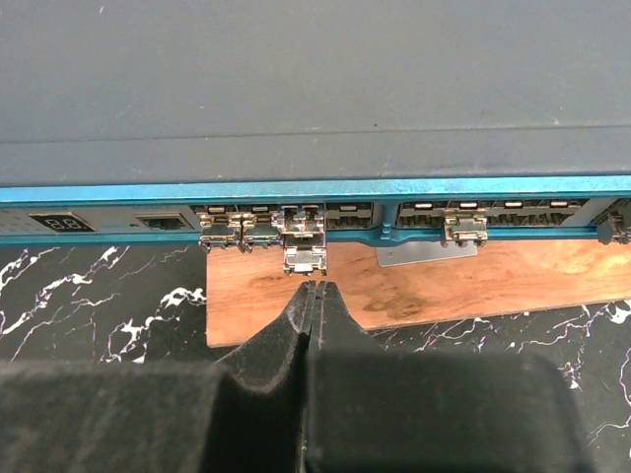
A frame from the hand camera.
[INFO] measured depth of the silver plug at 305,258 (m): 0.14
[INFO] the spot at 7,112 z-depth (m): 0.14
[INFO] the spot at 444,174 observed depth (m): 0.12
